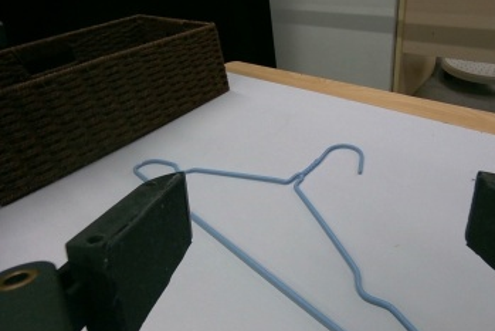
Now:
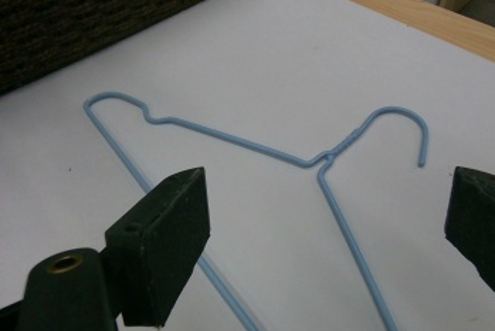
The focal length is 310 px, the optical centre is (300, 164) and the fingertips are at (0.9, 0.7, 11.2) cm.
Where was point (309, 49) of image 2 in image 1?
[282, 120]
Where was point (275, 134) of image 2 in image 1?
[264, 168]
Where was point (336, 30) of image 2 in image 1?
[299, 107]
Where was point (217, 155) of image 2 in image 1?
[226, 185]
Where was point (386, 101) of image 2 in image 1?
[335, 141]
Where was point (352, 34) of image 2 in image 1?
[310, 108]
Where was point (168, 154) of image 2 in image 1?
[193, 189]
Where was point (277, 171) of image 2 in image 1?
[267, 188]
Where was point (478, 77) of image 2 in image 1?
[395, 122]
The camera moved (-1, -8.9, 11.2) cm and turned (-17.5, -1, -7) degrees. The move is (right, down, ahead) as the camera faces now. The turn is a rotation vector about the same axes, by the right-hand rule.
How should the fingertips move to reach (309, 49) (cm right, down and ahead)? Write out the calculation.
In image 1: (282, 120)
Lens distortion: small
With the camera's turn undone = (282, 120) rotated by (17.5, 1, 7) degrees = (298, 14)
Parallax in y = 14 - 49 = -35 px
Pixels from centre = 14 - 164 = -150 px
Depth = (focal length × move down - pixels from centre × move ahead) / parallax = (310 × (-8.9) - (-150) × 11.2) / (-35) = (-2759 - (-1680)) / (-35) = -1079 / (-35) = 30.8 cm
Right of the camera ≈ 1.0 cm
Down from the camera ≈ -11.6 cm
Offset = (right, down, depth) - fingertips = (1.0, -11.6, 30.8) - (0.9, 0.7, 11.2) = (0.1, -12.3, 19.6) cm
If I closed now, would that point be between the fingertips? no
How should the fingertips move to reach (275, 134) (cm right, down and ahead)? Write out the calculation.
In image 1: (264, 168)
Lens distortion: small
With the camera's turn undone = (264, 168) rotated by (17.5, 1, 7) degrees = (274, 67)
Parallax in y = 67 - 134 = -67 px
Pixels from centre = 67 - 164 = -97 px
Depth = (focal length × move down - pixels from centre × move ahead) / parallax = (310 × (-8.9) - (-97) × 11.2) / (-67) = (-2759 - (-1086.4)) / (-67) = -1672.6 / (-67) = 25.0 cm
Right of the camera = (x - centre x) × depth / focal length = (275 - 300) × 25.0 / 310 = -2.0 cm
Down from the camera = (y - centre y) × depth / focal length = (134 - 164) × 25.0 / 310 = -2.4 cm
Offset = (right, down, depth) - fingertips = (-2.0, -2.4, 25.0) - (0.9, 0.7, 11.2) = (-2.9, -3.1, 13.8) cm
If I closed now, would that point be between the fingertips? no
